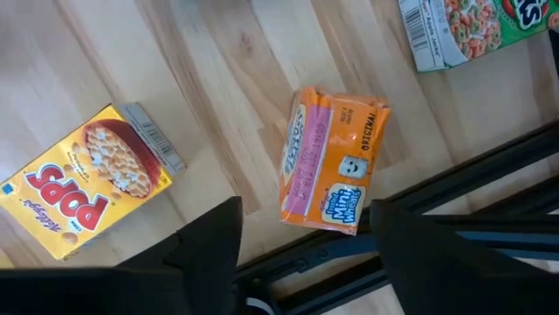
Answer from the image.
Q: Check which of point x=421, y=202 and the orange packet near x=333, y=162 is farther from the camera. Reply in plain English.
A: Between point x=421, y=202 and the orange packet near x=333, y=162, the object deeper in the scene is point x=421, y=202.
Q: Depth to point x=527, y=240, please. Give it in millimeters. Reply in plain English.
A: From where the picture was taken, point x=527, y=240 is about 170mm away.
Q: Okay, point x=418, y=295 versus point x=318, y=127: which one's closer to the camera? Reply in plain English.
A: Of point x=418, y=295 and point x=318, y=127, the lower depth value goes to point x=418, y=295.
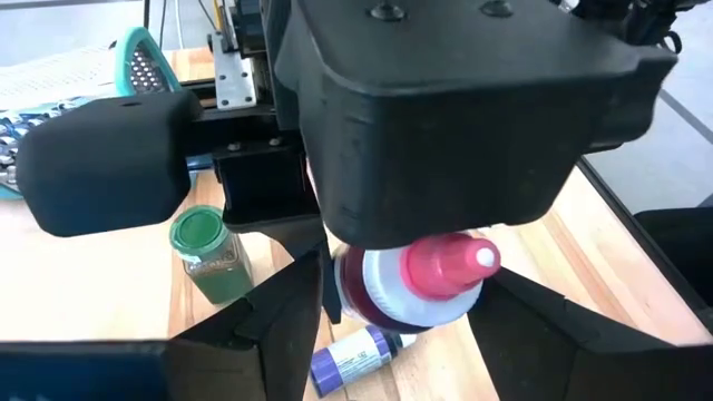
Q: Check which of point x=79, y=26 and point x=358, y=295 is farther from the camera. Reply in plain English.
A: Between point x=79, y=26 and point x=358, y=295, the object deeper in the scene is point x=79, y=26.
Q: Depth to point x=275, y=262, please. Give it in millimeters. Reply in plain English.
A: From where the picture was taken, point x=275, y=262 is about 376mm away.
Q: Okay, point x=543, y=240 versus point x=194, y=241: which one's closer to the camera? Reply in plain English.
A: Of point x=543, y=240 and point x=194, y=241, the lower depth value goes to point x=194, y=241.
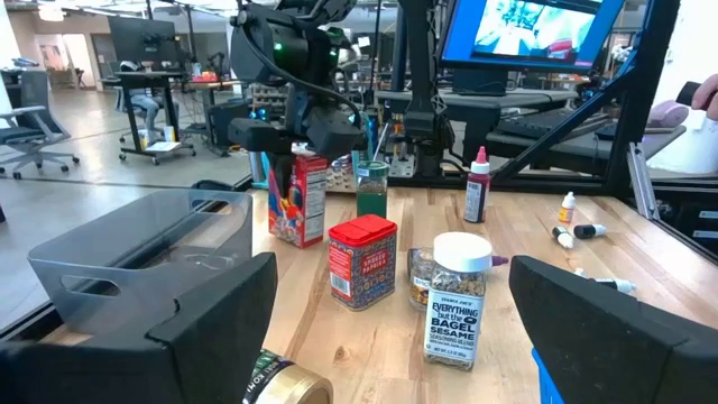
Q: Check which of point x=110, y=297 and the green bottle near x=371, y=190 is farther from the camera. Reply in plain English.
A: Between point x=110, y=297 and the green bottle near x=371, y=190, the object deeper in the scene is the green bottle near x=371, y=190.
Q: Depth to point x=336, y=336, please. Give it in millimeters. Reply in plain English.
A: From where the picture was taken, point x=336, y=336 is about 372mm away.
Q: Okay, point x=588, y=182 versus the cereal box near x=296, y=200: which one's closer to the camera? Reply in plain English.
A: Of point x=588, y=182 and the cereal box near x=296, y=200, the lower depth value goes to the cereal box near x=296, y=200.
